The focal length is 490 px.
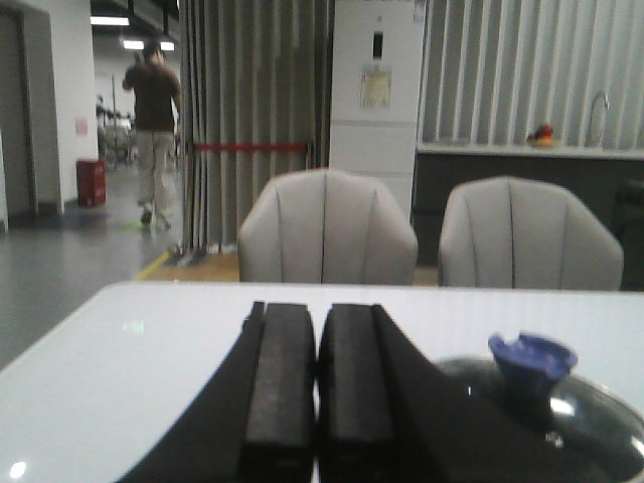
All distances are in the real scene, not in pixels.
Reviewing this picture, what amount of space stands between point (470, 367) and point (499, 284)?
990 millimetres

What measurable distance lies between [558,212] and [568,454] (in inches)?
56.12

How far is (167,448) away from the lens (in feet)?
0.21

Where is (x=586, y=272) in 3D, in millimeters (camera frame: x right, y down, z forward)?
(684, 138, 1293)

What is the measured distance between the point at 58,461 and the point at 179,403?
0.12m

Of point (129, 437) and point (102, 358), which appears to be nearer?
point (129, 437)

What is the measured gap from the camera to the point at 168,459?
60 millimetres

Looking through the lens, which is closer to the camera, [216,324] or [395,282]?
[216,324]

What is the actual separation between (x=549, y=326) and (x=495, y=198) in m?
0.68

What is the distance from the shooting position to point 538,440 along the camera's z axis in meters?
0.07

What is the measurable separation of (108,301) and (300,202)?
2.186 feet

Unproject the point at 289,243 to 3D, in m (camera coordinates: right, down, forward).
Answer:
(-0.093, 0.066, 1.360)

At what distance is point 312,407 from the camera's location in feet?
0.27

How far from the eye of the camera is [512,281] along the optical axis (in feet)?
4.51

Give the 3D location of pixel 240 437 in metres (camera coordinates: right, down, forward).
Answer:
(-0.011, 0.030, 0.067)

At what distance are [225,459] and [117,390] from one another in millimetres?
548

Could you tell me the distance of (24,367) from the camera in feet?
1.92

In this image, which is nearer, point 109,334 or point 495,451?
point 495,451

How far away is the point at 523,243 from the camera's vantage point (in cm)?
136.5

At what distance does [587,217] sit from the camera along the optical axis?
1313mm

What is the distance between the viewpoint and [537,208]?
137.4cm

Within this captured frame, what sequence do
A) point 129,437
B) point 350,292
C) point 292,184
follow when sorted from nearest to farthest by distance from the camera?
point 129,437 → point 350,292 → point 292,184

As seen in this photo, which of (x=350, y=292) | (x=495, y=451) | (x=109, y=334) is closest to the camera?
(x=495, y=451)
